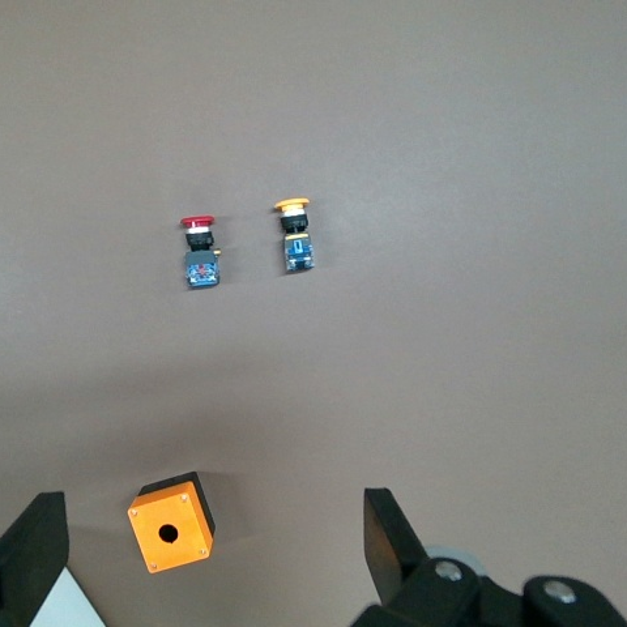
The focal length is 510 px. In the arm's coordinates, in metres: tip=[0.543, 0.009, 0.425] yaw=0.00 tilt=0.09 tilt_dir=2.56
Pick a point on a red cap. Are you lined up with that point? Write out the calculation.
Red cap: pixel (195, 221)
Spot straight below the gripper: (265, 342)
Offset right in the image ≈ -0.075 m
Offset up in the image ≈ 0.139 m
Image right, in the arm's axes = (cos(yaw), sin(yaw)) = (cos(0.00), sin(0.00)) = (1.000, 0.000)
Image up, in the arm's axes = (-sin(yaw), cos(yaw)) = (0.000, 1.000)
Move = offset right * image right + offset up * image up = -0.075 * (1.000, 0.000) + 0.139 * (0.000, 1.000) = (-0.075, 0.139) m
Goal = tip + move = (0.543, 0.009) + (-0.075, 0.139) = (0.468, 0.148) m
Length of the move = sqrt((-0.075)^2 + 0.139^2) = 0.158 m
Lined up (within 0.02 m)? 0.158 >= 0.02, so no
